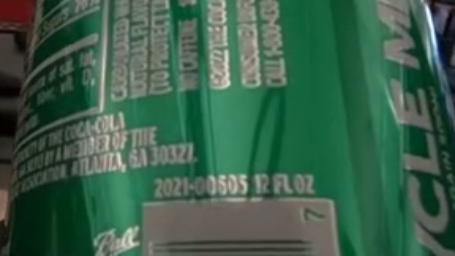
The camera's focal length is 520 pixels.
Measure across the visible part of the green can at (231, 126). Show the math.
Real span ≈ 6.2 cm
Edge pixels: (19, 126), (454, 126)
Apparent span = 454 - 19 = 435 px
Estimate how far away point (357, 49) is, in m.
0.065
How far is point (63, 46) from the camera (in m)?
0.074
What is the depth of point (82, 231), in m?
0.063
